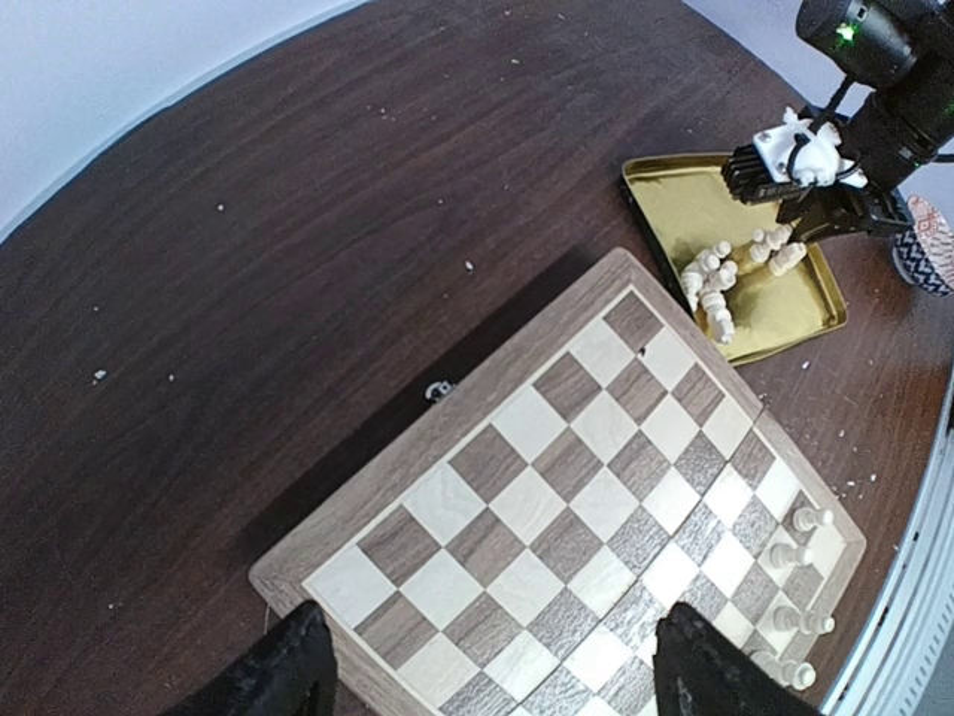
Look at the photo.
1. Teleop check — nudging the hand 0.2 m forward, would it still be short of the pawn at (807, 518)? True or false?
False.
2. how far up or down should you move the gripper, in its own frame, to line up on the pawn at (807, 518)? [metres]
Down: 0.109 m.
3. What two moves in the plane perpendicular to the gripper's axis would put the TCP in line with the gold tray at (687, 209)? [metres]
Right: 0.153 m and up: 0.055 m.
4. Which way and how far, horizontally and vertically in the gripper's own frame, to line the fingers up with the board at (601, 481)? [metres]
Right: 0.057 m and down: 0.073 m.
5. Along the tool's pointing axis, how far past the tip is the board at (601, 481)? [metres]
0.151 m.
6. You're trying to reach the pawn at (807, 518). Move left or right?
Right.
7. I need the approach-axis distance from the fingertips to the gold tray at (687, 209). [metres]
0.327 m.
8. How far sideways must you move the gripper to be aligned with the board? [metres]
Right: 0.057 m.
